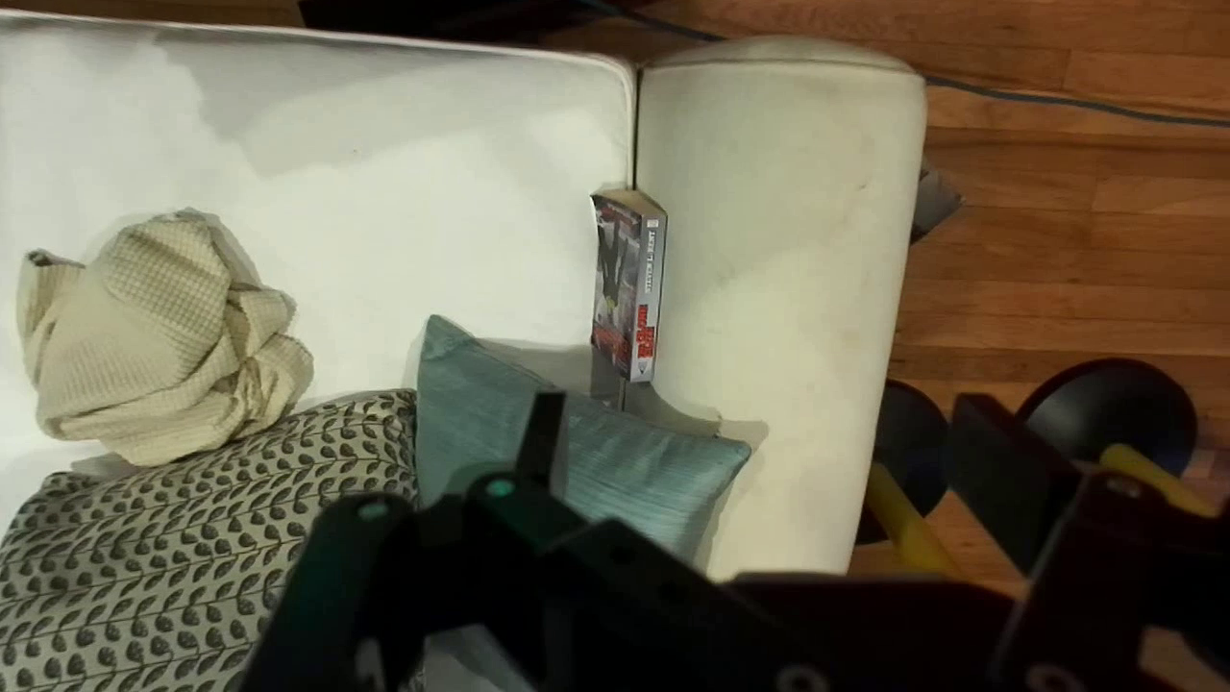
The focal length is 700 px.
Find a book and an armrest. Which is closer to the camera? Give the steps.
Book: pixel (629, 283), depth ≈ 69.1 cm
Armrest: pixel (778, 241), depth ≈ 57.8 cm
Depths: 57.8 < 69.1
Closer to the camera: armrest
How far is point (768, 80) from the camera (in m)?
0.564
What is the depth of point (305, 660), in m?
0.080
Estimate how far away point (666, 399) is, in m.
0.687
